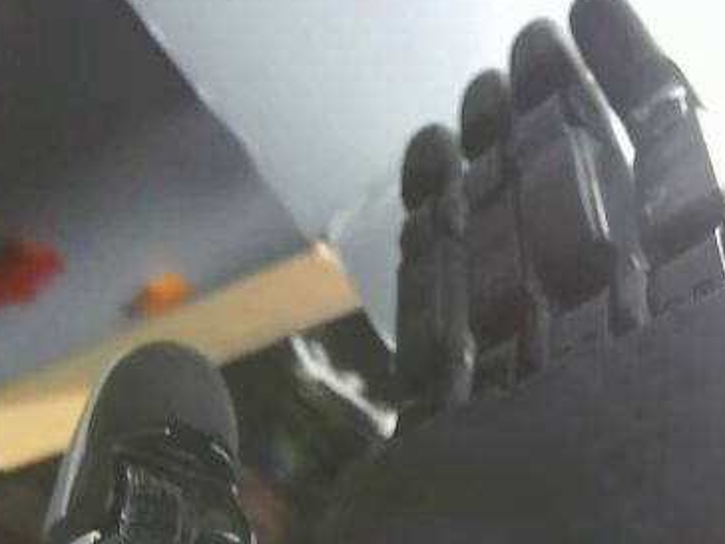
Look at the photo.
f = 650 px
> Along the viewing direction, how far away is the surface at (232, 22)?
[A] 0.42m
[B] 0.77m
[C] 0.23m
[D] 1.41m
[C] 0.23m
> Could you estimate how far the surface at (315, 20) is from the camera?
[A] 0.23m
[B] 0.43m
[A] 0.23m
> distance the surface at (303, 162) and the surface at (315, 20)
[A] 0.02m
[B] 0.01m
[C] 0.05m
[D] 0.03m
[C] 0.05m
